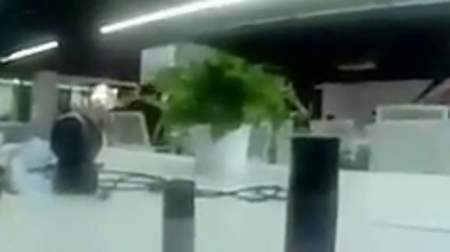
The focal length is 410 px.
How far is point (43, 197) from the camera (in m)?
0.599
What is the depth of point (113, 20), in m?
5.030
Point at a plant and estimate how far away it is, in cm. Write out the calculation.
Location: (223, 94)
Endpoints: (219, 53), (236, 128)
Size in pixels = √((236 - 219)² + (128 - 53)²) = 77 px
Actual size ≈ 18.3 cm
Depth = focal length · actual size / size in pixels = 410 · 18.3 / 77 = 97.4 cm
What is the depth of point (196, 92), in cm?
95.8
